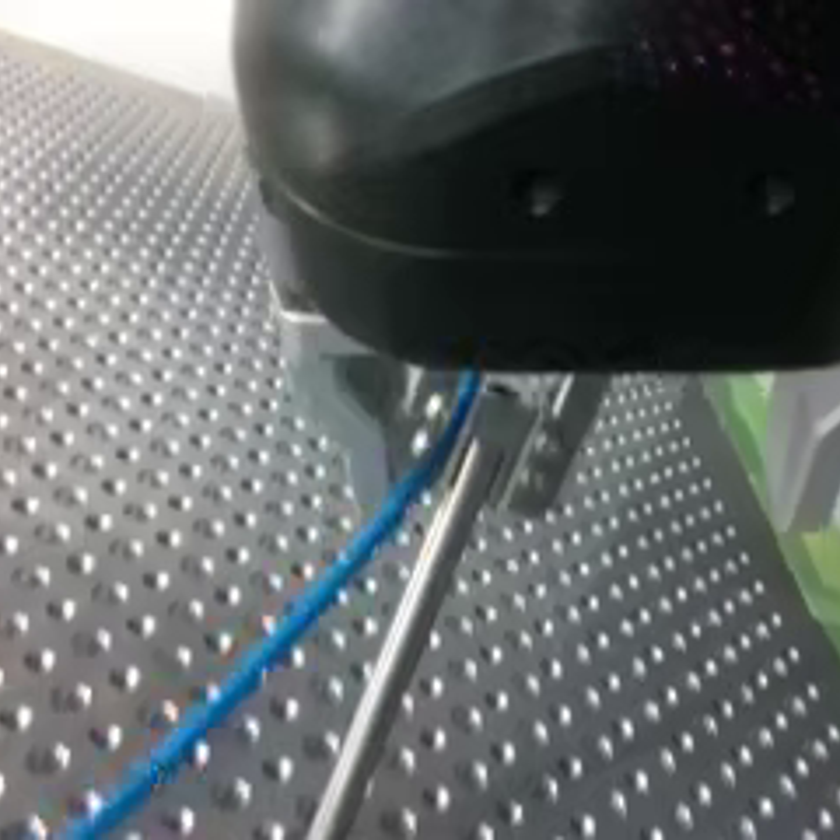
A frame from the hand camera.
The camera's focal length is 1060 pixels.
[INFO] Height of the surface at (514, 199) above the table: 17.4 centimetres
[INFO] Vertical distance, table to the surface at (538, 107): 18.1 centimetres
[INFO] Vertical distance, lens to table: 19.2 centimetres
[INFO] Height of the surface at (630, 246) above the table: 17.4 centimetres
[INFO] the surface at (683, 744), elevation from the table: 0.0 centimetres
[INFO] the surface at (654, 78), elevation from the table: 18.6 centimetres
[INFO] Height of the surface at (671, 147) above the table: 18.2 centimetres
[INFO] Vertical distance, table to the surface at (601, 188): 17.7 centimetres
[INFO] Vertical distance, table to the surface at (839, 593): 0.0 centimetres
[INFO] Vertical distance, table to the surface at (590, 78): 18.4 centimetres
